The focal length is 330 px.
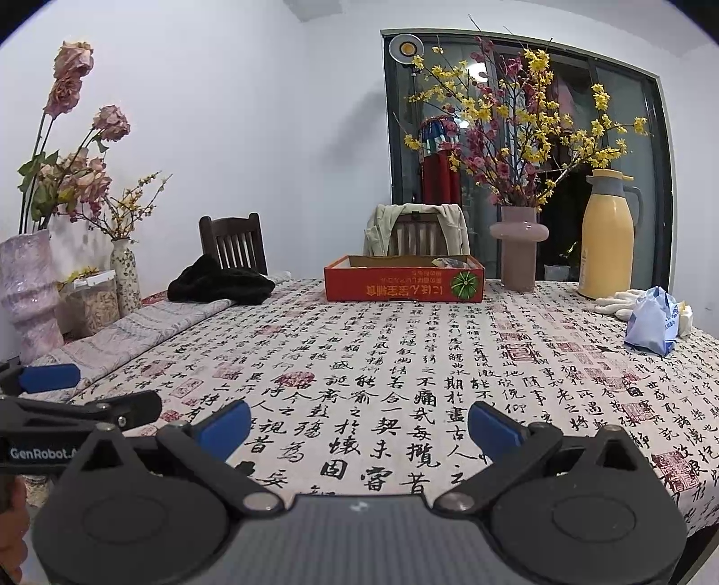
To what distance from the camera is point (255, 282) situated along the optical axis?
2.558 feet

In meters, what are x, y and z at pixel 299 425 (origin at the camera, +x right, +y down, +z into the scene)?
(-0.055, 0.090, 0.285)

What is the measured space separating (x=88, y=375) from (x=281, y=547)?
1.605 feet

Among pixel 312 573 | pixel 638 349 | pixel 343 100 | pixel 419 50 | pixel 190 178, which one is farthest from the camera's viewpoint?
pixel 343 100

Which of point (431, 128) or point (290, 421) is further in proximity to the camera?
point (431, 128)

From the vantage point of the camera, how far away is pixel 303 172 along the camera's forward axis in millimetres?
2027

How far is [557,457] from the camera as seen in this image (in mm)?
72

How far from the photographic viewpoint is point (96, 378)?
1.159ft

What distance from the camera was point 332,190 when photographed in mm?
2084

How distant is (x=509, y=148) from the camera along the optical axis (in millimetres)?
648

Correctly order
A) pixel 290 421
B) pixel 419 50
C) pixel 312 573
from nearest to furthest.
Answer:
pixel 312 573, pixel 290 421, pixel 419 50

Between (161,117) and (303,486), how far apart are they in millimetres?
1169

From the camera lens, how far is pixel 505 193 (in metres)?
0.705

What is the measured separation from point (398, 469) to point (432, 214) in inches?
59.60

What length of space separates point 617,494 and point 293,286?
881mm

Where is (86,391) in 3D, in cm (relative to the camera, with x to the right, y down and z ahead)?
(-36.3, 8.8, 32.3)

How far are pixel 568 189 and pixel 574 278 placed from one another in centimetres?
106.3

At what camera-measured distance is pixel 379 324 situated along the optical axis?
1.790 ft

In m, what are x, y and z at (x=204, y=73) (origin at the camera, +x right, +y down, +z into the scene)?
(-0.632, -1.012, 0.948)

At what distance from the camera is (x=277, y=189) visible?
1710 mm

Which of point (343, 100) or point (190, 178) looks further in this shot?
point (343, 100)

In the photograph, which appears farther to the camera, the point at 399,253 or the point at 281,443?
the point at 399,253

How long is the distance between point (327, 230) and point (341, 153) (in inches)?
21.14
